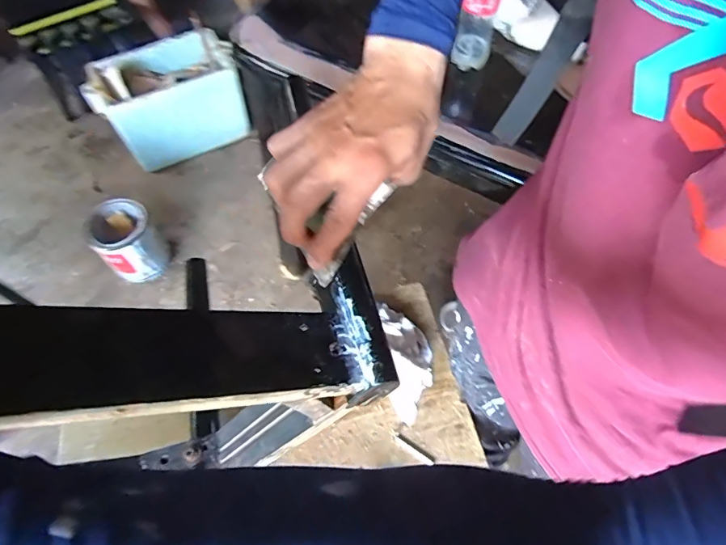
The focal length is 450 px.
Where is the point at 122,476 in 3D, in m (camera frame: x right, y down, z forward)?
(-0.087, 0.074, 0.165)

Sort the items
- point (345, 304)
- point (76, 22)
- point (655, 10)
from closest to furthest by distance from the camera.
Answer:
point (655, 10), point (345, 304), point (76, 22)

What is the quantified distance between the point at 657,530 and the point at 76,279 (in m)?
1.598

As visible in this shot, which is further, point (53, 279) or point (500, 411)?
point (53, 279)

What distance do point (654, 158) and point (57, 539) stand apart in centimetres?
29.7

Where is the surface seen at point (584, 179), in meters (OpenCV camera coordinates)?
(0.132, -0.055, 0.271)

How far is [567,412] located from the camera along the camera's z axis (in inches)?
16.14

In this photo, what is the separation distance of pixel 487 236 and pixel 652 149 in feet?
0.885

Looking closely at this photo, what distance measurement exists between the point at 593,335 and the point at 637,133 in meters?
0.166

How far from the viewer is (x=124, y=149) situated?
1699 mm

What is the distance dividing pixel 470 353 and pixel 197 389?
393mm

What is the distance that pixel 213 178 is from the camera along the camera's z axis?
1548mm

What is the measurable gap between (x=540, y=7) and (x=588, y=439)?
648mm

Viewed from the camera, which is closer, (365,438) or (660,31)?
(660,31)

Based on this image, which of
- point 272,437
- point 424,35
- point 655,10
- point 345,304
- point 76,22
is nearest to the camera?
point 655,10

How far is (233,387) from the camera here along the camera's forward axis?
1.015 ft

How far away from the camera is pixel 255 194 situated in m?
1.485

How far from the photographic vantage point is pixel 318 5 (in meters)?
0.789

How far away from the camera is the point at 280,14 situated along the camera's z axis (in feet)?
2.537

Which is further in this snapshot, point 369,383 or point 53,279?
point 53,279

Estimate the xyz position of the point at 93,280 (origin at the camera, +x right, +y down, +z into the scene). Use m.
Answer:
(-0.834, 0.026, 1.401)

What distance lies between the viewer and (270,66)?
73.1 centimetres

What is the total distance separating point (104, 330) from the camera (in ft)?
0.934
